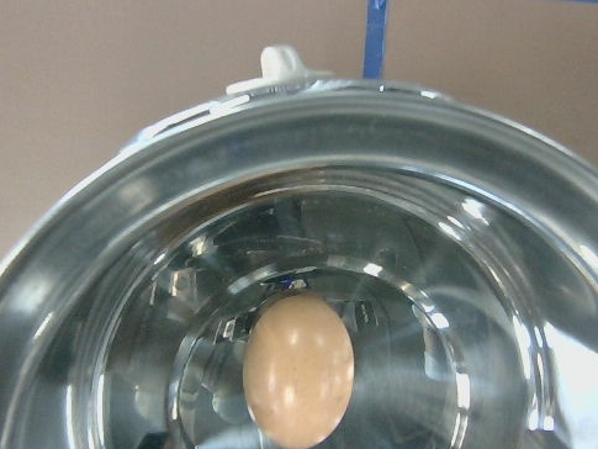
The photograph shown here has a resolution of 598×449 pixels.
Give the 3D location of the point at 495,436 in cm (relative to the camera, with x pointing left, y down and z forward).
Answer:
(-8.5, 9.1, 24.4)

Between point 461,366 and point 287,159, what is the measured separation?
0.14 metres

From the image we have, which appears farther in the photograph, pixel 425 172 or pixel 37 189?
pixel 37 189

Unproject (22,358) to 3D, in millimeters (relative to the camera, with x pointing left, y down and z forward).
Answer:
(76, 37, 157)

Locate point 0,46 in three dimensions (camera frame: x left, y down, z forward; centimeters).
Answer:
(13.9, -8.3, 26.8)

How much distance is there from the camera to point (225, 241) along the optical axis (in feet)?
0.71

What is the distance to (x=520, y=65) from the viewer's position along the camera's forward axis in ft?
0.94

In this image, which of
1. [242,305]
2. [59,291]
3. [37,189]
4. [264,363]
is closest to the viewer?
[59,291]

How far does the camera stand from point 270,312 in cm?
22.0

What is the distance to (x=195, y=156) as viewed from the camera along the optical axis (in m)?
0.15

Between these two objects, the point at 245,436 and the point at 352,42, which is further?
the point at 352,42

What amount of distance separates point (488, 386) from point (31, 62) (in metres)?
0.25

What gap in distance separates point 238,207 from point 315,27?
0.381ft

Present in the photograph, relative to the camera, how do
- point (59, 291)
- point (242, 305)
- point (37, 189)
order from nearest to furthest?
point (59, 291) < point (242, 305) < point (37, 189)

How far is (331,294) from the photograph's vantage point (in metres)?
0.24

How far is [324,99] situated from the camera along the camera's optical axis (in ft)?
0.48

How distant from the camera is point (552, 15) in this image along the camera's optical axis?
0.28 metres

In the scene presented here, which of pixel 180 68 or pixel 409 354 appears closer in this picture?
pixel 409 354

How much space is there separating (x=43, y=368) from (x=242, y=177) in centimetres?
8.3

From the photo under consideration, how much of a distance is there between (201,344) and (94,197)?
0.10m

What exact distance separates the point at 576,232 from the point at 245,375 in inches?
4.98

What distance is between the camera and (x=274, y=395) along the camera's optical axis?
0.683 ft

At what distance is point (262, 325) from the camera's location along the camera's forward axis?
0.713ft
